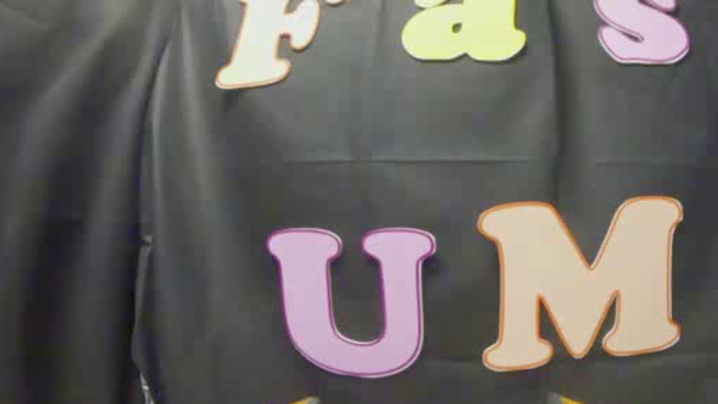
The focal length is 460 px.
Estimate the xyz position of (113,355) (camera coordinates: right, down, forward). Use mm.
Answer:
(-534, 348, 814)

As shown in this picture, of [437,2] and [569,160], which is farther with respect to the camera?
[437,2]

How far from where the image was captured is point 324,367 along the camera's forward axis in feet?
2.572

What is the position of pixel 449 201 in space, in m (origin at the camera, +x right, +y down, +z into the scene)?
(0.150, -0.002, 0.752)

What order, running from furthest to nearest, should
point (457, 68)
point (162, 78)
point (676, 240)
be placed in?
point (162, 78)
point (457, 68)
point (676, 240)

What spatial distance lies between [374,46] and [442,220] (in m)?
0.404

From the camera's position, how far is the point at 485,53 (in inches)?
30.12

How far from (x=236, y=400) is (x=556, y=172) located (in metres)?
0.790

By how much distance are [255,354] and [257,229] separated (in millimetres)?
274

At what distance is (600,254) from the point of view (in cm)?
65.9

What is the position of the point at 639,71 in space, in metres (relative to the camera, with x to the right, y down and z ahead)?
(0.480, -0.278, 0.670)

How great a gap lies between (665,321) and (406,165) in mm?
543

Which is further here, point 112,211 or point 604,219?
point 112,211

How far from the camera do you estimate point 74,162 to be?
793 millimetres

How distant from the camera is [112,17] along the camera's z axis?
85.5cm

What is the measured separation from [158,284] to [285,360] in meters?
0.328

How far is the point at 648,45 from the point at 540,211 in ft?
1.382

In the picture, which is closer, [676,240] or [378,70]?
[676,240]

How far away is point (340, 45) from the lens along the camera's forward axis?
855mm

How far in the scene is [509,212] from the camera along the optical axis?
2.352 ft

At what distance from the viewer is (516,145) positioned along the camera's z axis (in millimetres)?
728

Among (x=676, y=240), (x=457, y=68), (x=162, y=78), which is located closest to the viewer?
(x=676, y=240)

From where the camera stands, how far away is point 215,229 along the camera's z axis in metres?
0.866
